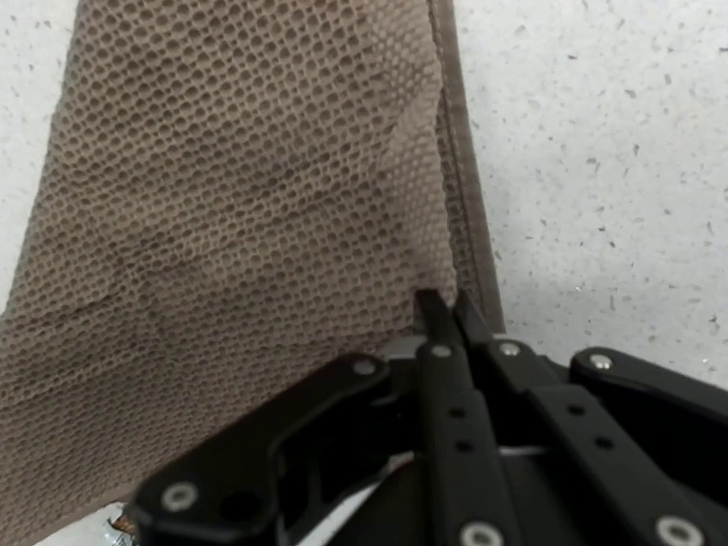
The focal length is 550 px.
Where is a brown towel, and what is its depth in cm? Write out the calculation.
Position in the image: (258, 199)
Endpoints: (16, 273), (494, 273)
Size in the image = 494 - 16 = 478 px
Actual size ~ 18.1 cm
Distance = focal length * actual size / size in the image = 550 * 18.1 / 478 = 20.8 cm
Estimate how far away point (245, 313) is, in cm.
21.0
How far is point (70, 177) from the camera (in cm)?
20.1
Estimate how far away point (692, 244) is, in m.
0.196
